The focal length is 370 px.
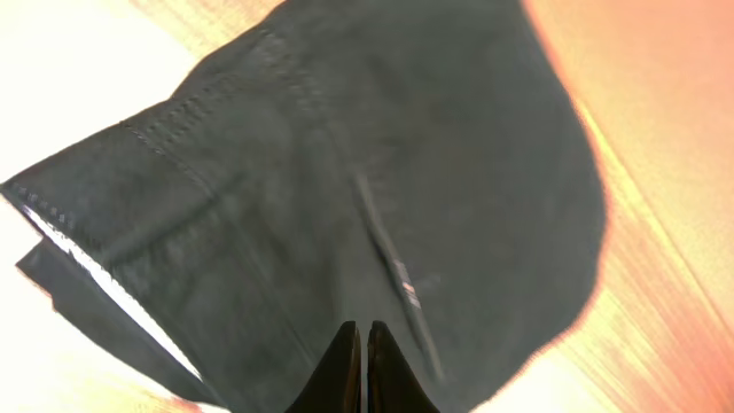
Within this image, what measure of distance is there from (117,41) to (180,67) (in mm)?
31

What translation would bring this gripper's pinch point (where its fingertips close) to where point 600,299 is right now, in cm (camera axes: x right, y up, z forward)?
(25.8, -6.8, 31.2)

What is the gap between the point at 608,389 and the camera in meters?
0.411

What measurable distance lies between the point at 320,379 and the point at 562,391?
40.2 centimetres

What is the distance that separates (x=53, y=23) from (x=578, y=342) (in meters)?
0.487

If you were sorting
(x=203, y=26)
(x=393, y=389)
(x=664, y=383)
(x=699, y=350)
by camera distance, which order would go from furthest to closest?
(x=699, y=350) > (x=664, y=383) > (x=203, y=26) > (x=393, y=389)

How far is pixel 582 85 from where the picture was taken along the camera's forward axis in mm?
390

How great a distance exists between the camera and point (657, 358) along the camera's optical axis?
0.463 metres

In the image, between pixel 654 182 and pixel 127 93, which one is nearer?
pixel 127 93

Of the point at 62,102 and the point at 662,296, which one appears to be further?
the point at 662,296

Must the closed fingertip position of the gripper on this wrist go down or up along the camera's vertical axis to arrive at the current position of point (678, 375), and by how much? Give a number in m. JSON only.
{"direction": "down", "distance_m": 0.189}

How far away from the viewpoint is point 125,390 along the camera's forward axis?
0.193m

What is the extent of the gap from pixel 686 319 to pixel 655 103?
12.00 inches

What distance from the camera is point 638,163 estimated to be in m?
0.434

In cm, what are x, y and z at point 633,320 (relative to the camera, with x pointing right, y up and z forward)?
(31.7, -13.5, 43.9)

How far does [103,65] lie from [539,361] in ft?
1.344

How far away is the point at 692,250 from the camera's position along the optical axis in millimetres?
491

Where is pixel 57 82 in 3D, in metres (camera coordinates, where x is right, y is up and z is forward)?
(-0.152, 0.062, 0.181)

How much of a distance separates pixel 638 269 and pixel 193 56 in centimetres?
51.4

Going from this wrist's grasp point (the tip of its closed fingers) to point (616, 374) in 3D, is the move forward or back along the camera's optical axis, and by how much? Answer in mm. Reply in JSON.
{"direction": "forward", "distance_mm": 324}

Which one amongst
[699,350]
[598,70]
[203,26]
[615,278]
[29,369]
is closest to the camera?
[29,369]

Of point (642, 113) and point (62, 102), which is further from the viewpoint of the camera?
point (642, 113)

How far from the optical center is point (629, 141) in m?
0.421

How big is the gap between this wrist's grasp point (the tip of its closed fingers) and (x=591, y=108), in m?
0.420

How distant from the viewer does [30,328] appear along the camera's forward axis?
175 millimetres

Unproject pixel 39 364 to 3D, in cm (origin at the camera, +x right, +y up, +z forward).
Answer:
(-15.8, -7.5, 17.7)

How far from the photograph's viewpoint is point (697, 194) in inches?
17.89
